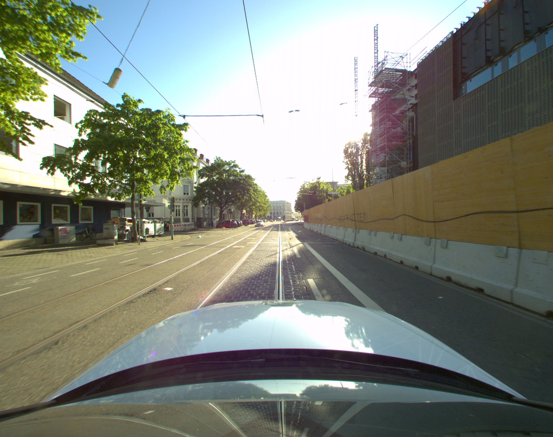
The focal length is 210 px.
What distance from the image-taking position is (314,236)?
730 inches

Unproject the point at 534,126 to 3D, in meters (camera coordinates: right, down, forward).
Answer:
(4.24, -1.49, 3.52)

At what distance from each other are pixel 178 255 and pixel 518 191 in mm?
10297

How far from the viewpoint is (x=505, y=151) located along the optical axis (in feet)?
13.1

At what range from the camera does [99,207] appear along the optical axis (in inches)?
710

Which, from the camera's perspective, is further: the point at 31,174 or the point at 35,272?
the point at 31,174

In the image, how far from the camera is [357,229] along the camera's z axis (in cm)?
1169

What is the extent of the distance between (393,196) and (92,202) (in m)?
21.3

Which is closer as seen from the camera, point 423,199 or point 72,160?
point 423,199

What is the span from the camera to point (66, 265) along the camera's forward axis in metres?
7.84

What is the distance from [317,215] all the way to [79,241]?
2027 centimetres

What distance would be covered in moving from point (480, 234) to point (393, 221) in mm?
3483

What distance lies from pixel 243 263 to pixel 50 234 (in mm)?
15270

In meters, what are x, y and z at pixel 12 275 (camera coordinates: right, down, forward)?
(-8.01, 1.71, 6.53)

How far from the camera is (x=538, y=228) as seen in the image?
3.58m

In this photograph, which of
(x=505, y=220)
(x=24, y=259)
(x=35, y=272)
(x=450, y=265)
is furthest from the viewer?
(x=24, y=259)

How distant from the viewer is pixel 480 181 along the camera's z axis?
14.9 ft

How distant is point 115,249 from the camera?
12290 millimetres

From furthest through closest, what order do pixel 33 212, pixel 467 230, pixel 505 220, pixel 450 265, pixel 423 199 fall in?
pixel 33 212 > pixel 423 199 > pixel 450 265 > pixel 467 230 > pixel 505 220

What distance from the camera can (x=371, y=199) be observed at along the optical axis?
386 inches

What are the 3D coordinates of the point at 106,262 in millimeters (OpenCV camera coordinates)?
(-6506, 1652, 8217)

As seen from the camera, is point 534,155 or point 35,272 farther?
point 35,272

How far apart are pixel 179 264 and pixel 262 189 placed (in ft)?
167
